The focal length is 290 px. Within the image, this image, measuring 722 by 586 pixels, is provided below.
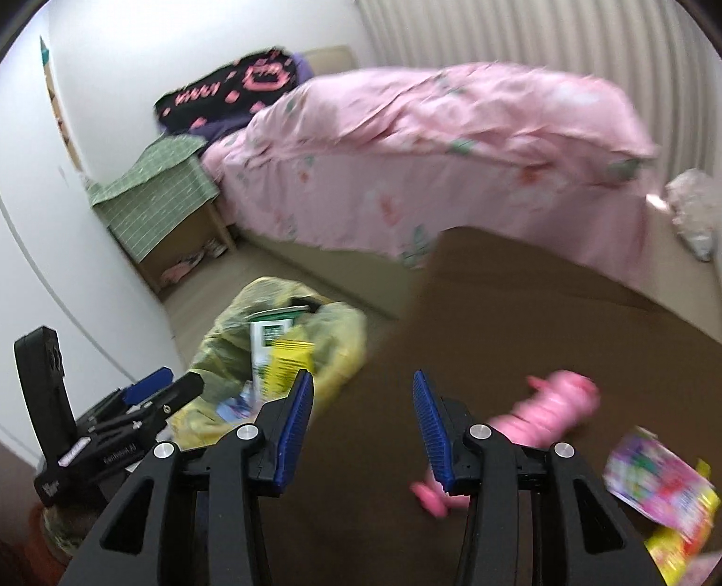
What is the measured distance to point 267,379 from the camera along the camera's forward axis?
0.942 feet

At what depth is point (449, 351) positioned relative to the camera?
23.6 cm

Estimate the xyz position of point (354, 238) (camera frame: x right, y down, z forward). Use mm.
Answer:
(-16, -145, 768)

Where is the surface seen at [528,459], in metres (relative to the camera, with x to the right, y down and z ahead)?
(0.049, 0.048, 0.064)

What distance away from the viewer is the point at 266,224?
3.920 feet

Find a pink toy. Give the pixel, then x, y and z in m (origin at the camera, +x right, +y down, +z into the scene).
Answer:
[555, 407], at (0.135, 0.078, 0.156)

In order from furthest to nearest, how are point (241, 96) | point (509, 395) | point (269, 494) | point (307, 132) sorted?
point (241, 96) → point (307, 132) → point (509, 395) → point (269, 494)

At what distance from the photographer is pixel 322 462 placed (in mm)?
186

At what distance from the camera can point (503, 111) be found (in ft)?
1.035

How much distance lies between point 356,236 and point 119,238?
1.277 m

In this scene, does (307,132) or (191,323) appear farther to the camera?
(191,323)

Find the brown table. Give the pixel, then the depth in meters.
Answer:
(527, 318), 0.242 meters

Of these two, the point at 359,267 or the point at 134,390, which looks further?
the point at 359,267

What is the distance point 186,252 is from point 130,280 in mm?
657

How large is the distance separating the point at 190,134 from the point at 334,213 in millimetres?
1293

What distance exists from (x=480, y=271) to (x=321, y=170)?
53.1cm

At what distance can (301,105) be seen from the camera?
1.885 feet

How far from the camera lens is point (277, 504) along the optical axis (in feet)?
0.541

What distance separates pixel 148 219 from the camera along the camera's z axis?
117.1 centimetres
